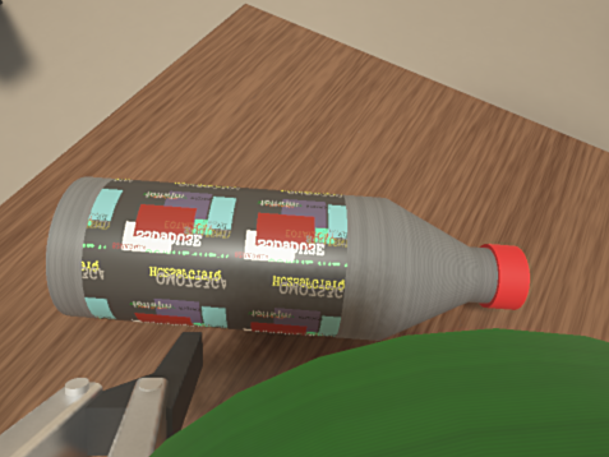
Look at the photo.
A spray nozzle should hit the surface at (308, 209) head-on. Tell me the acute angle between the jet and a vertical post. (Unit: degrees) 16
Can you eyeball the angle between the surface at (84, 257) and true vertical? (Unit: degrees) 56
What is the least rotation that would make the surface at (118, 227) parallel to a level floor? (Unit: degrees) 12
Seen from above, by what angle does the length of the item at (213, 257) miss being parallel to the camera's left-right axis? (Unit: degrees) 2
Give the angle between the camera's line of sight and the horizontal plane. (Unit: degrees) 59
